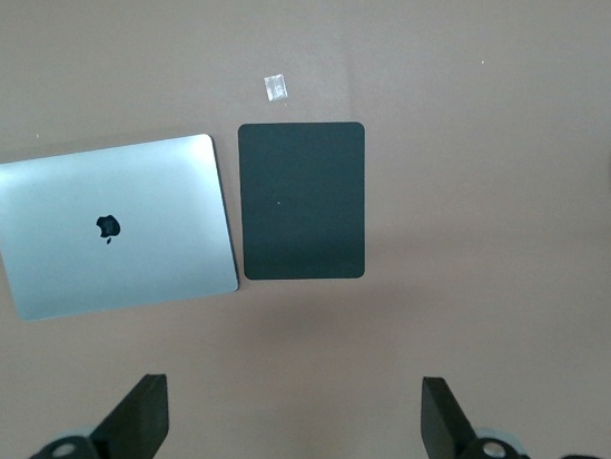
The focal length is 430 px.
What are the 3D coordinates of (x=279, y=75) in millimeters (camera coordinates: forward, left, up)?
(544, 32, 195)

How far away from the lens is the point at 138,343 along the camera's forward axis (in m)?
0.613

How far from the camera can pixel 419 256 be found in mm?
580

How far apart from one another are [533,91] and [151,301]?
0.573m

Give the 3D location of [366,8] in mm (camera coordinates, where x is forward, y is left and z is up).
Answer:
(527, -76, 275)

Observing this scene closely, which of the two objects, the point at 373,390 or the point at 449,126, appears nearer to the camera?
the point at 449,126

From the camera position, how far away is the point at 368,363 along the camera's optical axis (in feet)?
2.000

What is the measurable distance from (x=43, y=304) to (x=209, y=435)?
29.4 centimetres

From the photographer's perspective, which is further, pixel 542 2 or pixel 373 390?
pixel 373 390

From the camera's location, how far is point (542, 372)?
0.605m

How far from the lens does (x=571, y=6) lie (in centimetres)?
51.8

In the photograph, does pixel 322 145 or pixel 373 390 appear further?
pixel 373 390

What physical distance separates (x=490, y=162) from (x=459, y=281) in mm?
166

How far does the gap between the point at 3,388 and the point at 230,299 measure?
0.354 meters

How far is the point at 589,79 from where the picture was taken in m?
0.533

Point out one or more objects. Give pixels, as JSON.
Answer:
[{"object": "small clear scrap", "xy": [276, 86]}]

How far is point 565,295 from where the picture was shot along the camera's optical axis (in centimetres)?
58.4

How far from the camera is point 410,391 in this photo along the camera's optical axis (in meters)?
0.615
